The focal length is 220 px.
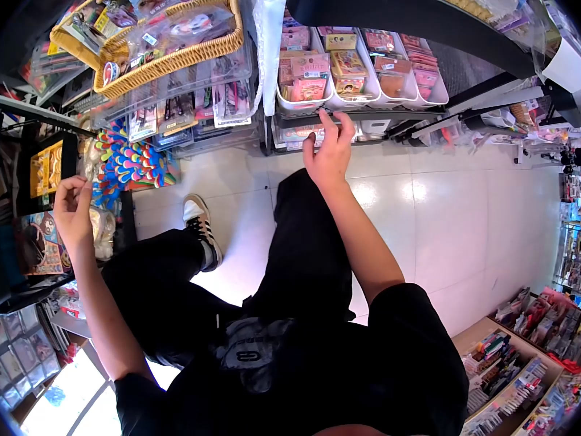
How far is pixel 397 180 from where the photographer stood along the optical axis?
87.2 centimetres

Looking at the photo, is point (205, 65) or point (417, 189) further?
point (417, 189)

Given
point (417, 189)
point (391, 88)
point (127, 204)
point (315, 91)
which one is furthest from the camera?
point (417, 189)

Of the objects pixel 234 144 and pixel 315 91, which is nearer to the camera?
pixel 315 91

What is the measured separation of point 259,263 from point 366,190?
20.43 inches

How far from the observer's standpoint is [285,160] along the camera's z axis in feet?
2.640

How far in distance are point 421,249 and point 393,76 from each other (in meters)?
0.804

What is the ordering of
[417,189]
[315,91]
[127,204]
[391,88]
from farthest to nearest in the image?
1. [417,189]
2. [127,204]
3. [391,88]
4. [315,91]

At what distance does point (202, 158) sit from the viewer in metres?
0.774

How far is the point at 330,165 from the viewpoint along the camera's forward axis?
40.4 centimetres

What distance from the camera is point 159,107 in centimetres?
36.2

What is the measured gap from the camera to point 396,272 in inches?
15.44

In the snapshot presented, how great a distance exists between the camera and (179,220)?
0.791m

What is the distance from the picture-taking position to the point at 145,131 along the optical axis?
355 mm

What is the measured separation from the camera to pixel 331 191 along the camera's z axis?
1.403ft

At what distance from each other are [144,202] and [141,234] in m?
0.141

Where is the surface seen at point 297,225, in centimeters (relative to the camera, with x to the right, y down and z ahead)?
(1.6, 1.8, 51.3)

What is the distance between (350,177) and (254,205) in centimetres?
40.2

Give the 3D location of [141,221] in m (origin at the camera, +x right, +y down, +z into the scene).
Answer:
(-0.620, 0.012, 0.778)

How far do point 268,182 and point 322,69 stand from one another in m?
0.529

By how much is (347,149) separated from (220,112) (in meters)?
0.246

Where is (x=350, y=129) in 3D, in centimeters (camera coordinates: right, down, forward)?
(10.1, -15.0, 34.9)
